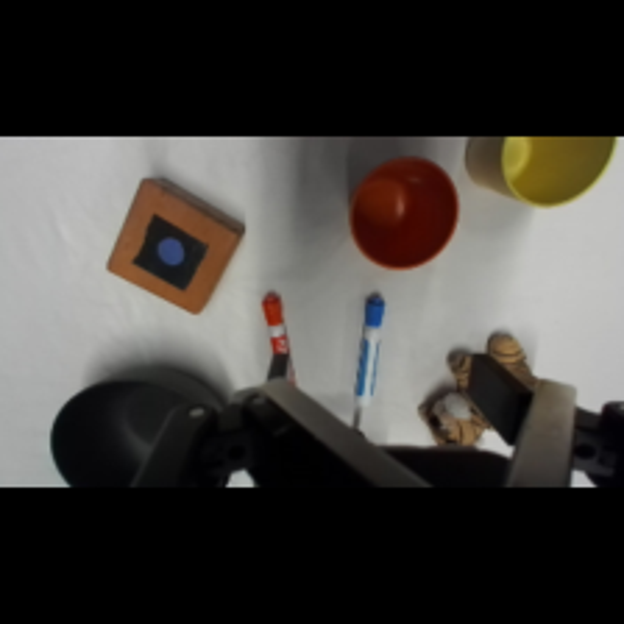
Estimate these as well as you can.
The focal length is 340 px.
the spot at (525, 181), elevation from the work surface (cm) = 1.9
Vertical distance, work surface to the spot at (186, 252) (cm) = 3.7
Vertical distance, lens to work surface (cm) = 33.4
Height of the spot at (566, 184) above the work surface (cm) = 5.6
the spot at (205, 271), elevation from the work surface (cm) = 3.7
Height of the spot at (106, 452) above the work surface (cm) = 1.8
